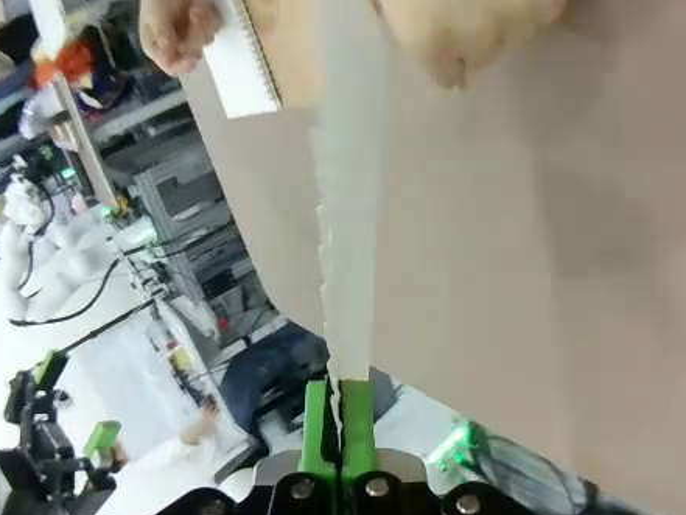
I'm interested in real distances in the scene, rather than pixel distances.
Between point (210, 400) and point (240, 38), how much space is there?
2358 millimetres

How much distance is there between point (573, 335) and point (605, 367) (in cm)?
3.3

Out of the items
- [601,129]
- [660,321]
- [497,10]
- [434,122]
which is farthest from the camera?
[434,122]

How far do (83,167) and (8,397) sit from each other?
2.055m

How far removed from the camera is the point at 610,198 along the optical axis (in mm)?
291

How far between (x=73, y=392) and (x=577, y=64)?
2878 mm

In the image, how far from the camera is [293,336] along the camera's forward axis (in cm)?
282.9

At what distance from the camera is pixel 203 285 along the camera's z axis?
2386mm

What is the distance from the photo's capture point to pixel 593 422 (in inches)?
15.40

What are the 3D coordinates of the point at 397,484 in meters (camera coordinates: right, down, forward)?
(0.010, 0.043, 0.100)

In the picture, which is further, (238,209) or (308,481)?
(238,209)

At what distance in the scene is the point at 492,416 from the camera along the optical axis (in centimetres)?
51.0

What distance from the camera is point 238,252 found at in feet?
8.020

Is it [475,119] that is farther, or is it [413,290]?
[413,290]

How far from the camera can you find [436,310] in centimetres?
50.0

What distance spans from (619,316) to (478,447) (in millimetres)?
557

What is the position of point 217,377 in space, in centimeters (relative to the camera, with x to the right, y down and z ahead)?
(-59.7, 56.5, 259.1)

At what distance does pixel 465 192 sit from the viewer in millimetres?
393

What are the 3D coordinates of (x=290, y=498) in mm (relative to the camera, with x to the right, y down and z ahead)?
(-10, 43, 96)

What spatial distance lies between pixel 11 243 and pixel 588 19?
90.34 inches

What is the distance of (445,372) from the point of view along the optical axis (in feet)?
1.783

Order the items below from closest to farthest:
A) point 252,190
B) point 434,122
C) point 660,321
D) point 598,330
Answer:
point 660,321 → point 598,330 → point 434,122 → point 252,190

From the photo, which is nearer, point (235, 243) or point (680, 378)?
point (680, 378)
